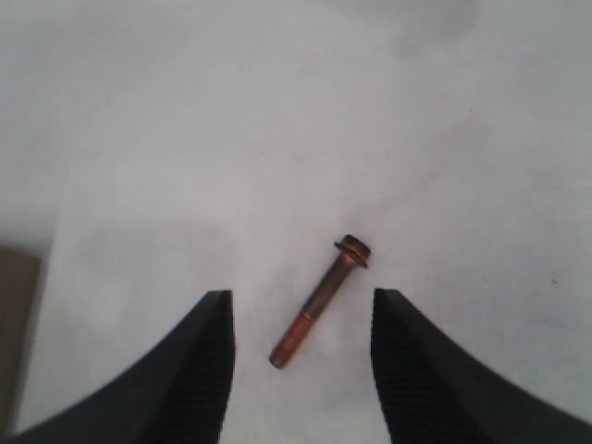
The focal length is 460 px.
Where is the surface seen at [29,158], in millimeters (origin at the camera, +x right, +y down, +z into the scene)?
(-160, -26, 277)

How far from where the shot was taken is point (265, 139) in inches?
9.92

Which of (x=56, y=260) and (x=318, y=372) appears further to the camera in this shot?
(x=56, y=260)

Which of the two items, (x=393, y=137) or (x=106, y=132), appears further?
(x=106, y=132)

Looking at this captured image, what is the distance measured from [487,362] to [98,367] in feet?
0.605

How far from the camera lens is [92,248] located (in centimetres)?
25.1

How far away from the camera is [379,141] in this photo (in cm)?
23.9

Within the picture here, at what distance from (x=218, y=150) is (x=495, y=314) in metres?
0.162

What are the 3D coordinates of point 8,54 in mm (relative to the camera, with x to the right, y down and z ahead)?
(-190, -98, 304)

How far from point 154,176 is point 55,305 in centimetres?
8.6

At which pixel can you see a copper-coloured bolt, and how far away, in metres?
(315, 303), 0.205 metres

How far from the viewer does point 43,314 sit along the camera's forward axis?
24.4 cm

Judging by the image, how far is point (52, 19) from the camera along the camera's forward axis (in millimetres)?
306

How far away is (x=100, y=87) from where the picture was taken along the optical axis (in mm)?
283

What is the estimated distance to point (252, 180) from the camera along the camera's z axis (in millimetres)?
246

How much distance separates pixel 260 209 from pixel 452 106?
113 millimetres

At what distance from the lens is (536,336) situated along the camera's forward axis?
0.199 metres

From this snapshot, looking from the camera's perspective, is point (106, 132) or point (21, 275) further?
point (106, 132)
